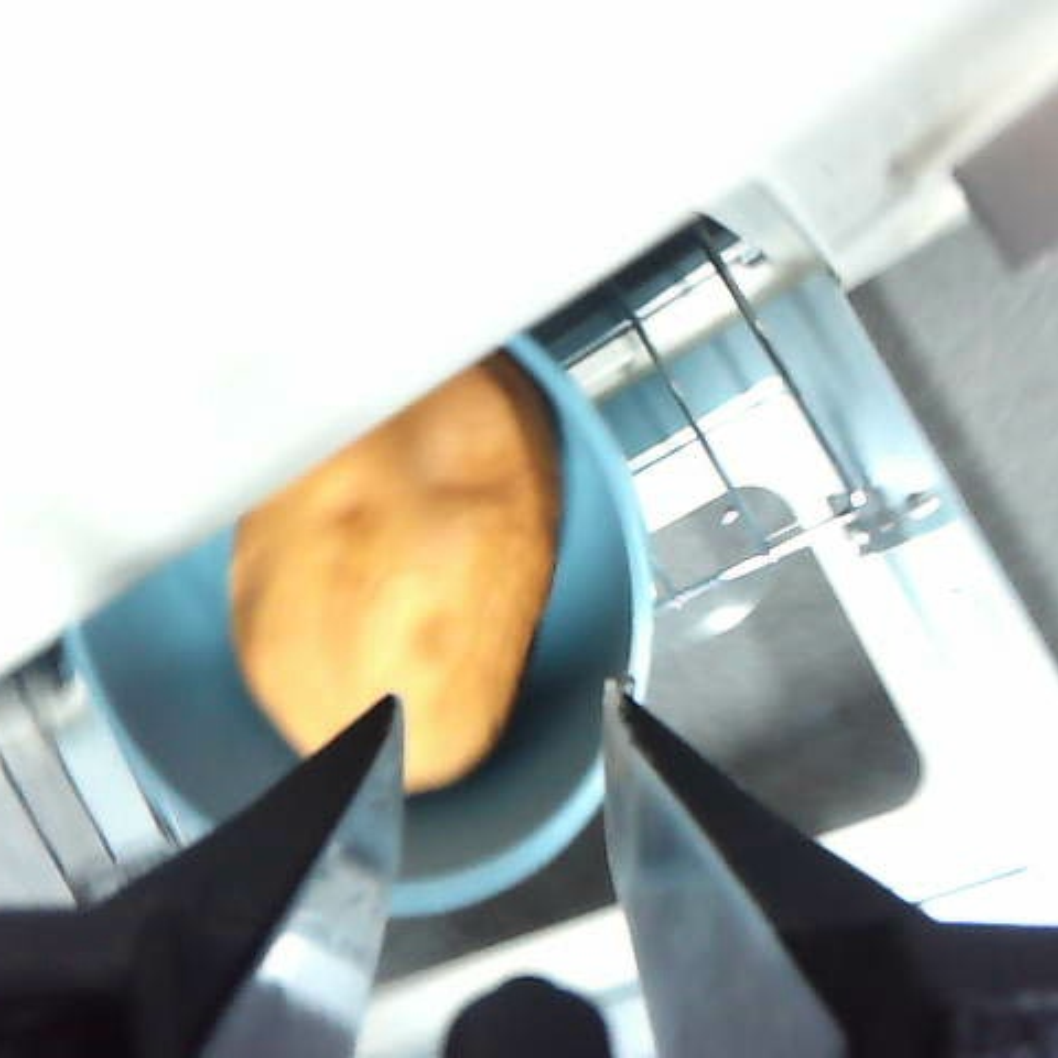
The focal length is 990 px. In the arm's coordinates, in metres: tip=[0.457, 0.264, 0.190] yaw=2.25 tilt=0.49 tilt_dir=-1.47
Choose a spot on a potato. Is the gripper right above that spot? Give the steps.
Potato: at (400, 594)
Spot straight below the gripper: (619, 648)
Offset right in the picture ≈ -0.034 m
Offset up in the picture ≈ 0.010 m
Picture right, in the arm's axes = (cos(yaw), sin(yaw)) = (cos(2.25), sin(2.25)) = (-0.628, 0.778)
Picture up, in the arm's axes = (-sin(yaw), cos(yaw)) = (-0.778, -0.628)
Move = offset right · picture right + offset up · picture up = -0.034 · (-0.628, 0.778) + 0.010 · (-0.778, -0.628) = (0.014, -0.033) m
Target = tip + move = (0.457, 0.264) + (0.014, -0.033) = (0.471, 0.231) m
Distance to move = √(0.014² + (-0.033)²) = 0.036 m
Lined up (within 0.02 m)? 0.036 ≥ 0.02, so no
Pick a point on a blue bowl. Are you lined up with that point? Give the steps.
Blue bowl: at (596, 576)
Spot straight below the gripper: (619, 648)
Offset right in the picture ≈ -0.009 m
Offset up in the picture ≈ 0.011 m
Picture right, in the arm's axes = (cos(yaw), sin(yaw)) = (cos(2.25), sin(2.25)) = (-0.628, 0.778)
Picture up, in the arm's axes = (-sin(yaw), cos(yaw)) = (-0.778, -0.628)
Move = offset right · picture right + offset up · picture up = -0.009 · (-0.628, 0.778) + 0.011 · (-0.778, -0.628) = (-0.003, -0.014) m
Target = tip + move = (0.457, 0.264) + (-0.003, -0.014) = (0.454, 0.250) m
Distance to move = √((-0.003)² + (-0.014)²) = 0.014 m
Lined up (within 0.02 m)? 0.014 < 0.02, so yes
